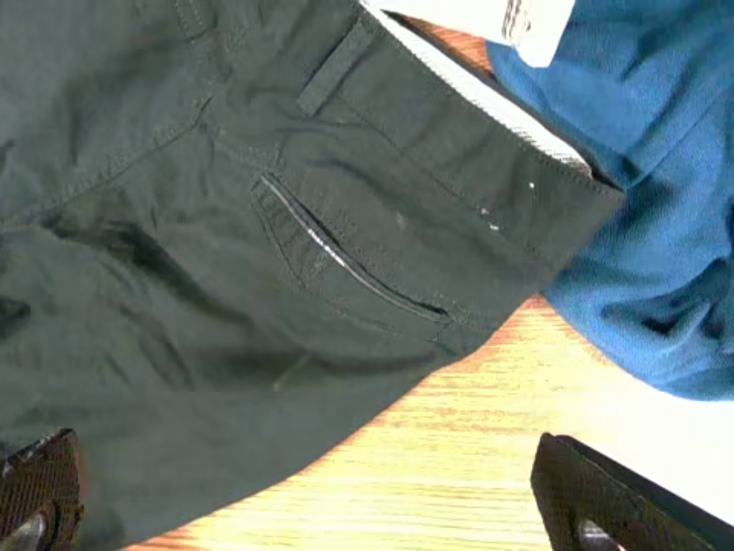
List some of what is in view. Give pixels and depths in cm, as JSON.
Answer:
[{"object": "crumpled blue garment", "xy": [691, 230], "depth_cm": 21.8}]

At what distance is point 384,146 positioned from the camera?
0.244 m

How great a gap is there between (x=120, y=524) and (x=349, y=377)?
217mm

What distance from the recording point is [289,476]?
11.81 inches

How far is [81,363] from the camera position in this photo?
32.3 centimetres

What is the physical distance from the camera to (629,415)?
254mm

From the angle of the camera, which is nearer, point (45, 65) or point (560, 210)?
point (560, 210)

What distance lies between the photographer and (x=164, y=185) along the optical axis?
28.6 centimetres

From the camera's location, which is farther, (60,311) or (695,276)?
(60,311)

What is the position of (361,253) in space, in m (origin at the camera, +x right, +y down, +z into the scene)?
(-0.003, -0.011, 0.250)

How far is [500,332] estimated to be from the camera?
0.260 metres

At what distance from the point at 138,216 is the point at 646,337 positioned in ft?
0.906

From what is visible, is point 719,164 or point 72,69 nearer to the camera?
point 719,164

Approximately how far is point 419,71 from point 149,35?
0.525 ft

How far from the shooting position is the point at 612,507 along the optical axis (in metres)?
0.077

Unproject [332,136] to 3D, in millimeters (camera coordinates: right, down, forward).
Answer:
(-18, -72, 256)

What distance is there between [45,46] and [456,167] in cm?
26.4

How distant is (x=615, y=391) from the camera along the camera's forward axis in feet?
0.830
